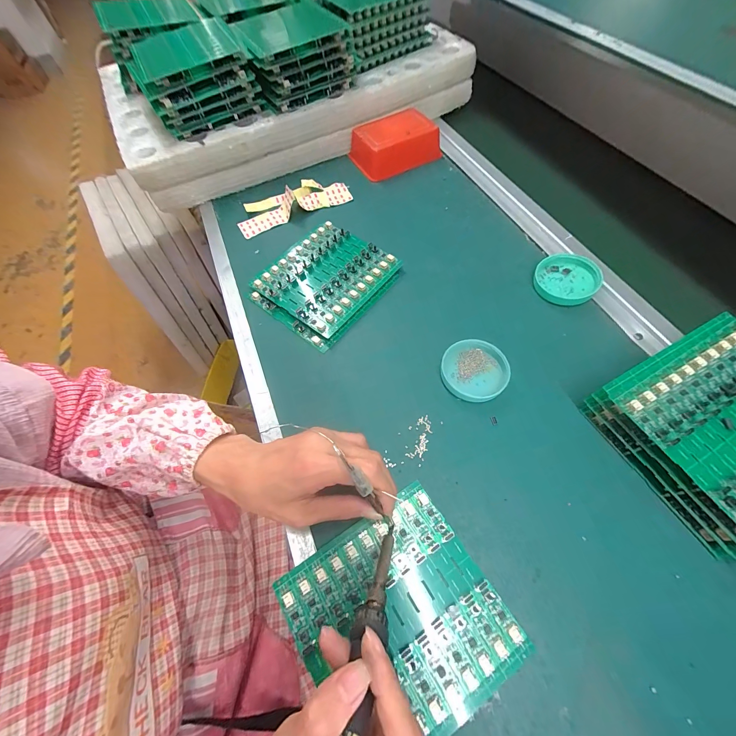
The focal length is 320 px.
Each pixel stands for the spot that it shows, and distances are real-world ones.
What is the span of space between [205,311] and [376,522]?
0.964 meters

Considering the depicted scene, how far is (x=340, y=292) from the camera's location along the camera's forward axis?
1.218ft

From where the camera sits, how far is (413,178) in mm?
481

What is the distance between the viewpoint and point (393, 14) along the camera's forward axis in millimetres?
479

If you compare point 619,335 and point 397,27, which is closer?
point 619,335

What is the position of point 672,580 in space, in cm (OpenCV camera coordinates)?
(22.2, 15.6, 23.3)

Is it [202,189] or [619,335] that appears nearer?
[619,335]

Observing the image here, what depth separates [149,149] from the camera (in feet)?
1.432

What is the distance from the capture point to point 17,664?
0.531ft

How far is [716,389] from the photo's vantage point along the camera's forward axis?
251mm

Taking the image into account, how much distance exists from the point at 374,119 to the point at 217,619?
2.259 ft

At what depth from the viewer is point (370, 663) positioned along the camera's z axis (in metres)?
0.165

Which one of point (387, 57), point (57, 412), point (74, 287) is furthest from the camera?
point (74, 287)

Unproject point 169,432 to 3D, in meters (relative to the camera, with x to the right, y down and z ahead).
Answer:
(-0.162, 0.053, 0.259)

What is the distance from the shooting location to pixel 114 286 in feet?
5.371

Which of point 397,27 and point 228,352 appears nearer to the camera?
point 397,27

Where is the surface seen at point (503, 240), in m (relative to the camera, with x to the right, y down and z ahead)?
(0.172, -0.163, 0.407)

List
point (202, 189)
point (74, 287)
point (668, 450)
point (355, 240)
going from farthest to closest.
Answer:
point (74, 287)
point (202, 189)
point (355, 240)
point (668, 450)

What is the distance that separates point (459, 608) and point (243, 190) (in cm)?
58.9

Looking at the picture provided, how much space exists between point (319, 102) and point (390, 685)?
64.0 cm

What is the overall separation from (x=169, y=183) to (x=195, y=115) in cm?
9.6

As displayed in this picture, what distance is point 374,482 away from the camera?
8.67 inches

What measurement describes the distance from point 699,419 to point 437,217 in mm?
343
